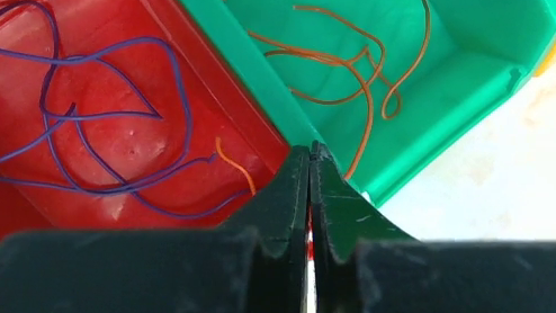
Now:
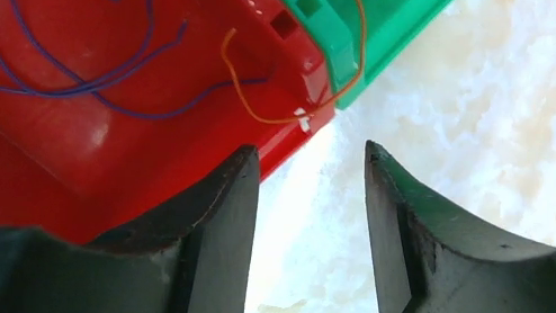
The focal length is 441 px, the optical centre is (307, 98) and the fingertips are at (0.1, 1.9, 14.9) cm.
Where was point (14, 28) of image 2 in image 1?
[72, 135]
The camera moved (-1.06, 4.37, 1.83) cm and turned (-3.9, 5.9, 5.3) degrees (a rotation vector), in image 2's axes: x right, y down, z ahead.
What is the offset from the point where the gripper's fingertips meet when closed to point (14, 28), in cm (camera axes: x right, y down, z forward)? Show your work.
In image 1: (72, 135)
Lens distortion: small
With the camera's turn undone = (72, 135) rotated by (3.9, -5.9, -5.3) degrees = (15, 131)
Disparity in y = 131 − 28 = 103 px
Pixels from centre = 131 − 98 = 33 px
Depth = (focal length × move down − pixels from centre × move ahead) ÷ disparity = (441 × 4.37 − 33 × 1.83) ÷ 103 = (1927.17 − 60.39) ÷ 103 = 1866.78 ÷ 103 = 18.1 cm
Right of the camera ≈ -12.2 cm
Down from the camera ≈ -2.9 cm
From the fingertips = (right, down, depth) − fingertips = (-12.2, -2.9, 18.1) − (0.1, 1.9, 14.9) = (-12.3, -4.8, 3.2) cm
Is that point where the fingertips would close? no
